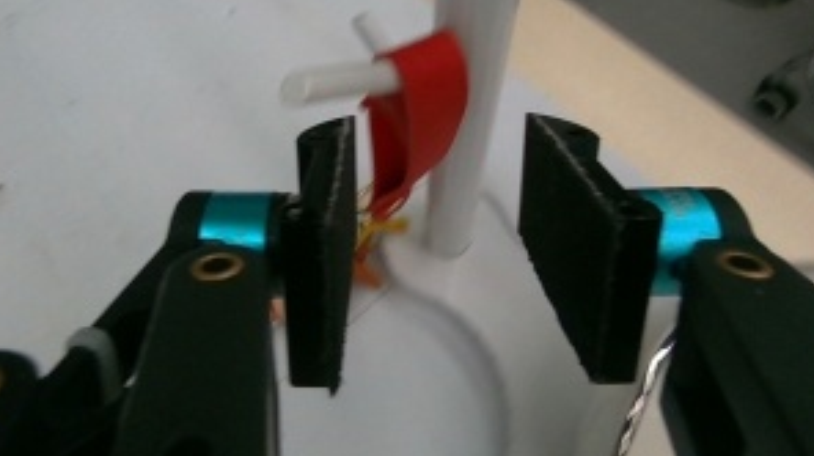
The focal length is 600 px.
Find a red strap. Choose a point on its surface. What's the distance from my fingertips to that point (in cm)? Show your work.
Where the fingertips would meet: at (426, 179), depth ≈ 11.2 cm
Red strap: at (413, 116), depth ≈ 14.2 cm
Forward = object depth - fingertip depth = 14.2 - 11.2 = 3.0 cm
Right of the fingertips ≈ 0.0 cm
Down from the fingertips ≈ -1.3 cm
Total distance = √(forward² + right² + down²) = √(3.0² + 0.0² + (-1.3)²) = 3.3 cm
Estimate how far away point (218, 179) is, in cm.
29.1
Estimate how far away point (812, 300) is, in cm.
6.3
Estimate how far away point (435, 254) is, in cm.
25.7
